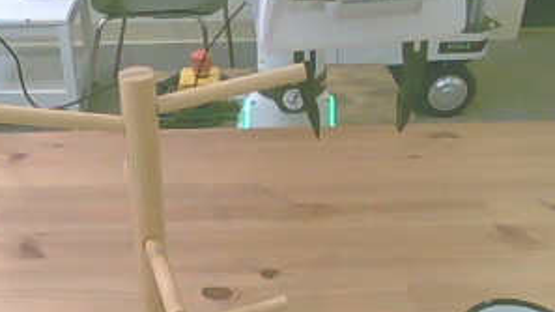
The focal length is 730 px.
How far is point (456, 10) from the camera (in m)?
0.70
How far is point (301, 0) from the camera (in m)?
0.70
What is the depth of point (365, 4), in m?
0.70
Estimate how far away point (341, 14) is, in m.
0.70
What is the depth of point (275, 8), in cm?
69.6
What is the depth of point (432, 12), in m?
0.70
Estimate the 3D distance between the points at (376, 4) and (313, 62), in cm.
8.1
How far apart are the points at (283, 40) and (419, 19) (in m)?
0.13
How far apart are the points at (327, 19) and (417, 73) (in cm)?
11.1
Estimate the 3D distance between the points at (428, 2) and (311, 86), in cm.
13.5
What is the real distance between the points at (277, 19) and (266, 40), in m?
0.02
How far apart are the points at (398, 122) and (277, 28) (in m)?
0.17
